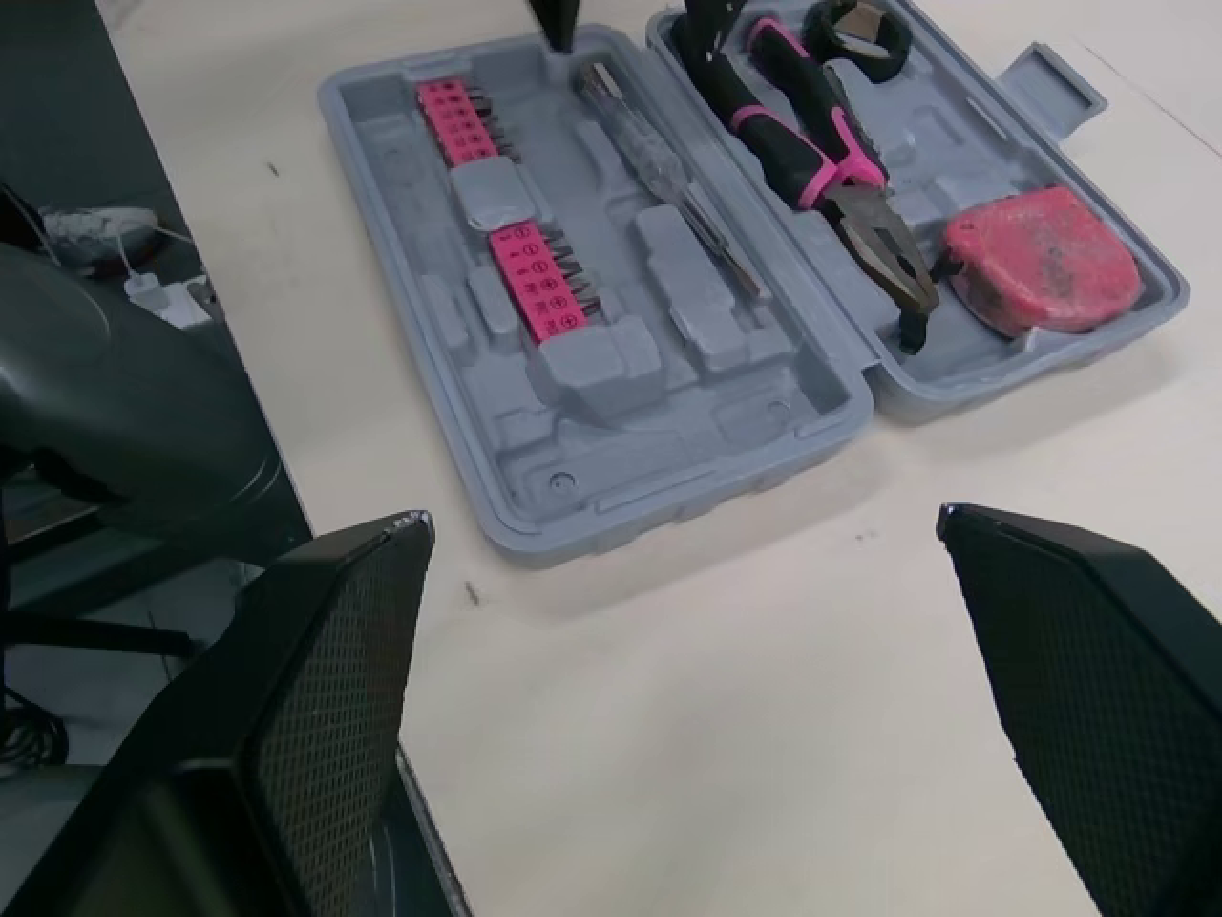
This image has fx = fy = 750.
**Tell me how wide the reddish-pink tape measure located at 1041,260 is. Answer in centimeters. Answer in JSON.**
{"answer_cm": 6.3}

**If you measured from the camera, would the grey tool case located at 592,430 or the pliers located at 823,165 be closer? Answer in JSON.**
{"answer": "grey tool case"}

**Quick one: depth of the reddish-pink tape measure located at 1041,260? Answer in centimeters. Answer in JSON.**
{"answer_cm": 25.2}

